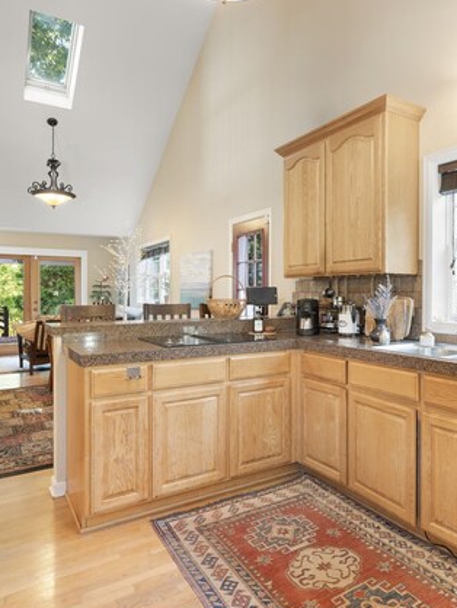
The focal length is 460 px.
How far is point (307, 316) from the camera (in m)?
3.387
